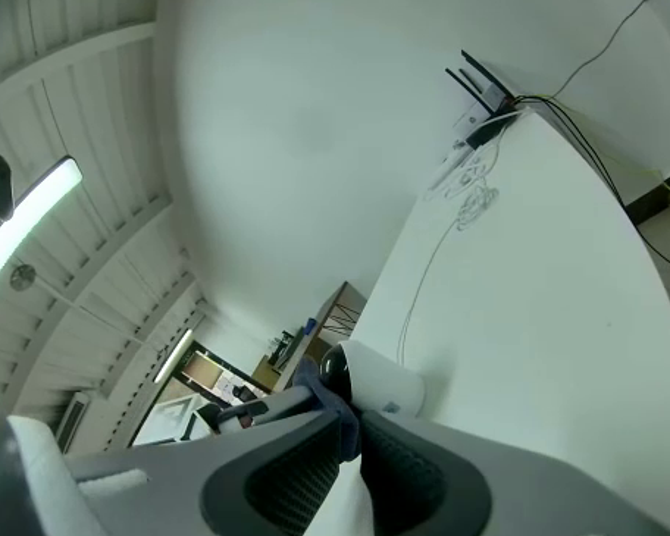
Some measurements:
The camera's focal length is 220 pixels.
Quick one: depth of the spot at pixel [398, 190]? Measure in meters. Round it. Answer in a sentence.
In this image, the depth of the spot at pixel [398, 190] is roughly 1.06 m.
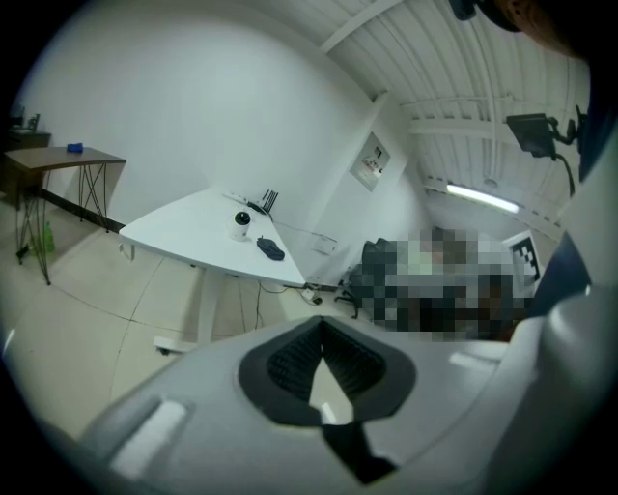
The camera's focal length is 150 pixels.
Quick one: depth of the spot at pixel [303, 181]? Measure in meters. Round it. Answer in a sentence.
In this image, the depth of the spot at pixel [303, 181] is roughly 1.49 m.
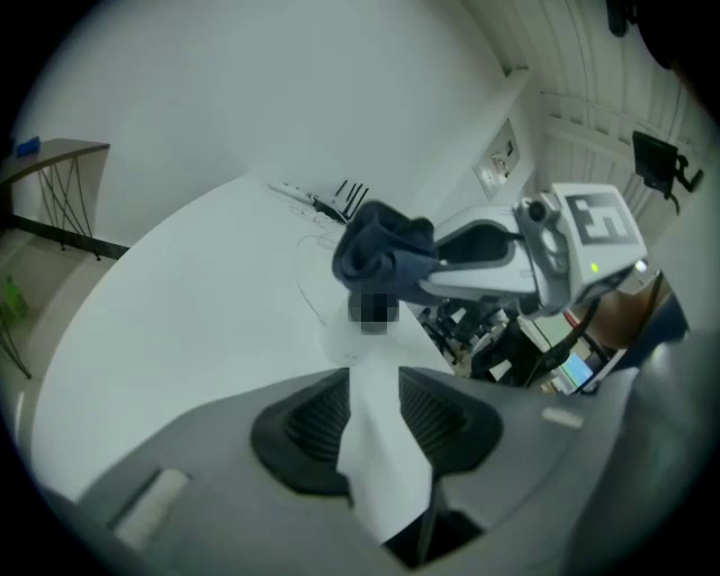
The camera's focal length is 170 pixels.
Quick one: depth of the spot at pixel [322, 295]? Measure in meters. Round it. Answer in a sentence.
In this image, the depth of the spot at pixel [322, 295] is roughly 0.31 m.
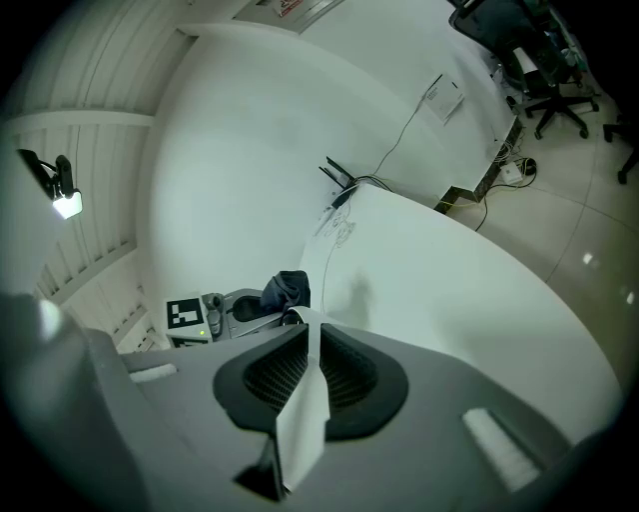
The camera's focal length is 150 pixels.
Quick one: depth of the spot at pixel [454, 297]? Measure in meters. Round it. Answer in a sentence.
In this image, the depth of the spot at pixel [454, 297] is roughly 0.12 m.
